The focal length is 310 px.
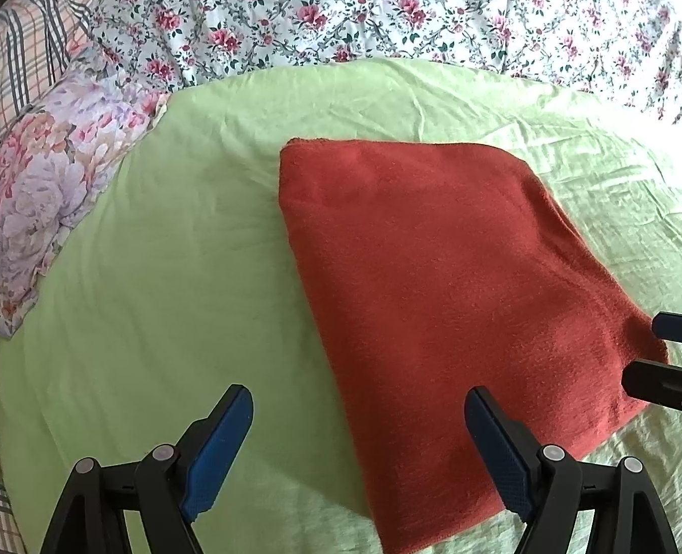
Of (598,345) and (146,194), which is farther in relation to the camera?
(146,194)

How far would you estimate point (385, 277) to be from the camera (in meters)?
0.191

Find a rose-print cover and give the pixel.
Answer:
(415, 21)

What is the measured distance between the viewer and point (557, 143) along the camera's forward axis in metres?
0.326

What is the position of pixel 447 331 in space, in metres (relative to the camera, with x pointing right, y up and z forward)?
(0.061, -0.031, 0.169)

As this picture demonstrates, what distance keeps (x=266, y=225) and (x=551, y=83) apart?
0.526 meters

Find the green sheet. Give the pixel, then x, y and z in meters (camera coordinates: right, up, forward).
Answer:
(162, 288), at (-0.162, -0.007, 0.249)

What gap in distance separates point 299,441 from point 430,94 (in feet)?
1.409

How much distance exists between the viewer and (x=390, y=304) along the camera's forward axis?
180mm

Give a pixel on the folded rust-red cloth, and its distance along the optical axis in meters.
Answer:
(440, 288), 0.186 meters

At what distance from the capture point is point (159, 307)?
0.238m

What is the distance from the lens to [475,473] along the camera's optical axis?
0.396 feet

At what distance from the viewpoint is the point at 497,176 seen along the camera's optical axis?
25.1 cm

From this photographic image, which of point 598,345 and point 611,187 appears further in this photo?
point 611,187

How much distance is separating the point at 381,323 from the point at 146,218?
297mm

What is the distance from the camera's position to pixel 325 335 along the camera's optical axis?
0.566 ft

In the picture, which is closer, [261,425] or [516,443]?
[516,443]

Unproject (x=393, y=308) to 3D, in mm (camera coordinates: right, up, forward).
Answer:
(30, -18, 178)

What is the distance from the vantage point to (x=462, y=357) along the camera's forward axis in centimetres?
15.9

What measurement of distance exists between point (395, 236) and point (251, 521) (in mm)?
213
